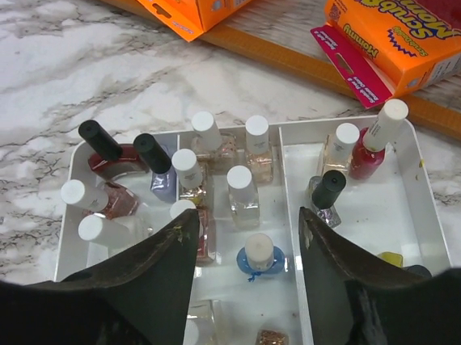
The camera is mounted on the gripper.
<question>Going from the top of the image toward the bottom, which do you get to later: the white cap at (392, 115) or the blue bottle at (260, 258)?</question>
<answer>the blue bottle</answer>
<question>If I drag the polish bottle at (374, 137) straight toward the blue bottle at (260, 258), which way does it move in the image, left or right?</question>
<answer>left</answer>
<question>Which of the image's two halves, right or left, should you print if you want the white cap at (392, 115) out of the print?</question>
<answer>left</answer>
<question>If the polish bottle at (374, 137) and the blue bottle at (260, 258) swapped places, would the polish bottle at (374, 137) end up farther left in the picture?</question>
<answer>yes</answer>
